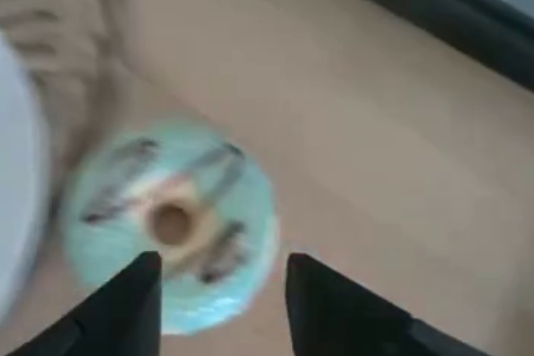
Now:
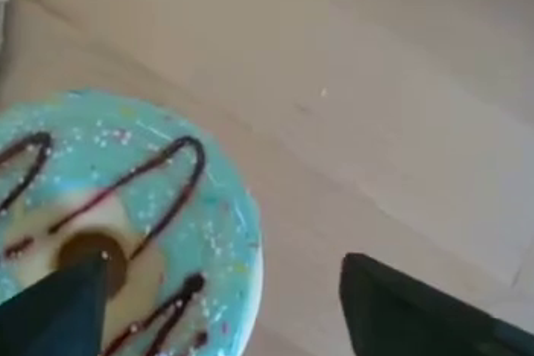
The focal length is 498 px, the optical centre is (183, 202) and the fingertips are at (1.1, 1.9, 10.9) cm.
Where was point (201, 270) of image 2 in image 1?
[240, 220]
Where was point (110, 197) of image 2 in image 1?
[189, 176]
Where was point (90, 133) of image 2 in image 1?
[178, 140]
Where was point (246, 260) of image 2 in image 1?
[266, 213]
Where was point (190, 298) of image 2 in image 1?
[234, 235]
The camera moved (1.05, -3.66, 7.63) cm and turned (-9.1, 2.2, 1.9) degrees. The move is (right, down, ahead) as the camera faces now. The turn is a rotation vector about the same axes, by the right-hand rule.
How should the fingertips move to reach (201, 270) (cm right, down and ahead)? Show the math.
Same point in image 1: (240, 220)
Lens distortion: small
Without the rotation = (240, 220) rotated by (9.1, -2.2, -1.9) degrees = (220, 139)
Disparity in y = 139 - 270 = -131 px
Pixels from centre = 139 - 202 = -63 px
Depth = (focal length · move down - pixels from centre · move ahead) / disparity = (498 · (-3.66) - (-63) · 7.63) / (-131) = (-1822.68 - (-480.69)) / (-131) = -1341.99 / (-131) = 10.2 cm
Right of the camera = (x - centre x) · depth / focal length = (201 - 183) · 10.2 / 498 = 0.4 cm
Down from the camera = (y - centre y) · depth / focal length = (270 - 202) · 10.2 / 498 = 1.4 cm
From the fingertips = (right, down, depth) - fingertips = (0.4, 1.4, 10.2) - (1.1, 1.9, 10.9) = (-0.7, -0.5, -0.7) cm
Would closing now pinch that exact spot? yes
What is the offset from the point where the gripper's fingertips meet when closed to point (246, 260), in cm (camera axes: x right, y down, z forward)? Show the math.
Same point in image 1: (266, 213)
Lens distortion: small
Without the rotation = (266, 213) rotated by (9.1, -2.2, -1.9) degrees = (246, 131)
Disparity in y = 131 - 260 = -129 px
Pixels from centre = 131 - 202 = -71 px
Depth = (focal length · move down - pixels from centre · move ahead) / disparity = (498 · (-3.66) - (-71) · 7.63) / (-129) = (-1822.68 - (-541.73)) / (-129) = -1280.95 / (-129) = 9.9 cm
Right of the camera = (x - centre x) · depth / focal length = (246 - 183) · 9.9 / 498 = 1.3 cm
Down from the camera = (y - centre y) · depth / focal length = (260 - 202) · 9.9 / 498 = 1.2 cm
From the fingertips = (right, down, depth) - fingertips = (1.3, 1.2, 9.9) - (1.1, 1.9, 10.9) = (0.2, -0.7, -1.0) cm
Would closing now pinch that exact spot? yes
